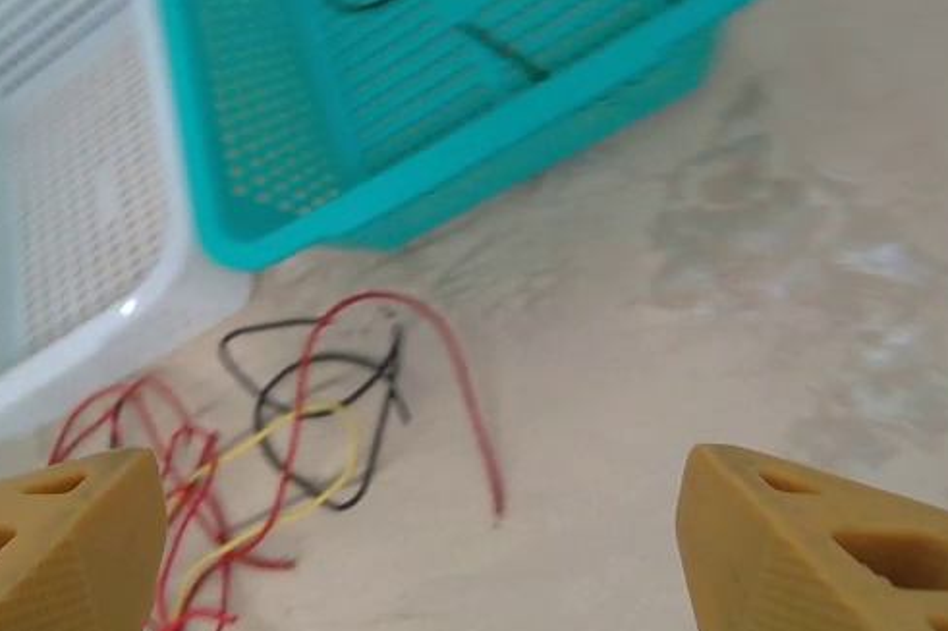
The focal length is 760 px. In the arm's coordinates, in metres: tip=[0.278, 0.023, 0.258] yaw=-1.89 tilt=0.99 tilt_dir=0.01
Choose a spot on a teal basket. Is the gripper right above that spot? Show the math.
Teal basket: at (344, 126)
Going straight down, the gripper lands at: (706, 541)
Gap right in the image ≈ -0.168 m
Gap up in the image ≈ 0.225 m
Image right, in the arm's axes = (cos(yaw), sin(yaw)) = (cos(-1.89), sin(-1.89)) = (-0.314, -0.949)
Image up, in the arm's axes = (-sin(yaw), cos(yaw)) = (0.949, -0.314)
Move = gap right · image right + gap up · image up = -0.168 · (-0.314, -0.949) + 0.225 · (0.949, -0.314) = (0.266, 0.089) m
New position = tip + move = (0.278, 0.023) + (0.266, 0.089) = (0.544, 0.112) m
Distance to move = √(0.266² + 0.089²) = 0.280 m
Lined up (within 0.02 m)? 0.280 ≥ 0.02, so no
